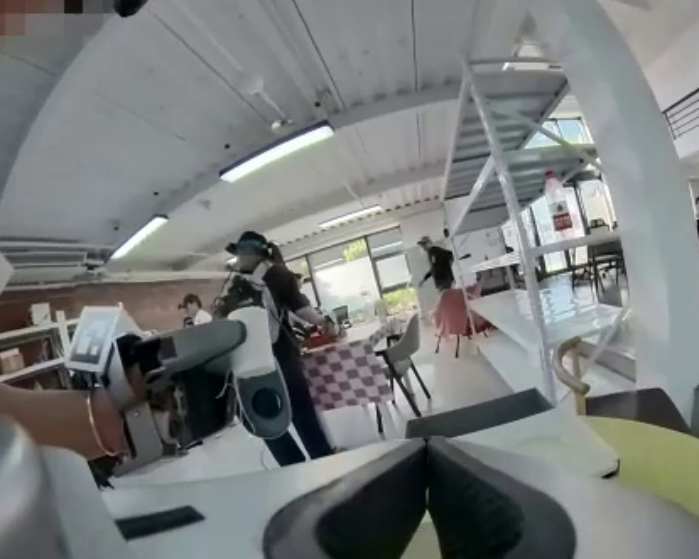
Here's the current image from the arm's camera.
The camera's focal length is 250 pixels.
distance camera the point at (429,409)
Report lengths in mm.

1834 millimetres

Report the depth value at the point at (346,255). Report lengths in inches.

190 inches

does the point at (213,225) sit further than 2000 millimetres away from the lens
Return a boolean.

true

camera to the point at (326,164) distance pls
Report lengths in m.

3.63 metres

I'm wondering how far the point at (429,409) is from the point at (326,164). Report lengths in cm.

337 centimetres

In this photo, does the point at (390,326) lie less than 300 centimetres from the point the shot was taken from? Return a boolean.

true

